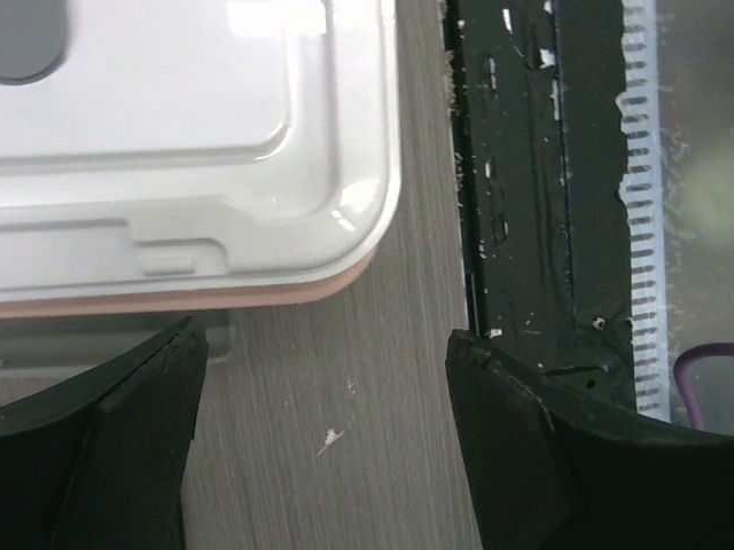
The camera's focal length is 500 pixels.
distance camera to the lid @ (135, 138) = 14 cm
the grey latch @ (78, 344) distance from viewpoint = 29 cm
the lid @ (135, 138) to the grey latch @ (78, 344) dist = 21 cm
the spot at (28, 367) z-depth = 29 cm
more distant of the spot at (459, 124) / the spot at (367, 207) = the spot at (459, 124)
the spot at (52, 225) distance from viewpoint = 14 cm
